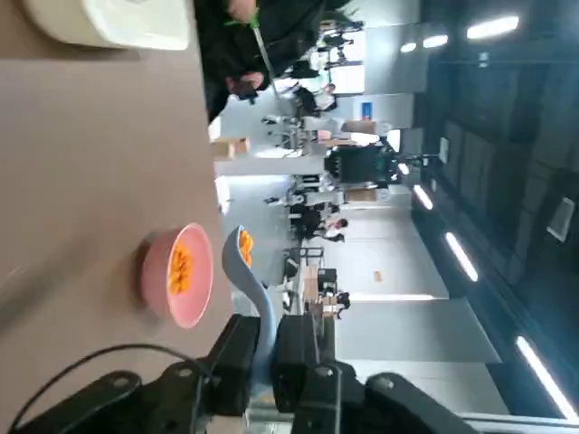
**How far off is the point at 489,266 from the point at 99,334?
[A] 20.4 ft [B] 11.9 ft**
[A]

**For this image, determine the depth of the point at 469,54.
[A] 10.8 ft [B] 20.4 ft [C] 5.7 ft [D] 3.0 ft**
[B]

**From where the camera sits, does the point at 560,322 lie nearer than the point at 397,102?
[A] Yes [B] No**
[A]

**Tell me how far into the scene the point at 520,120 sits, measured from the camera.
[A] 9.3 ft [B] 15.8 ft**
[B]

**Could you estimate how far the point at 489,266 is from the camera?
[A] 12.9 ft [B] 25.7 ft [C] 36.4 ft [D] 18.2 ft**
[D]

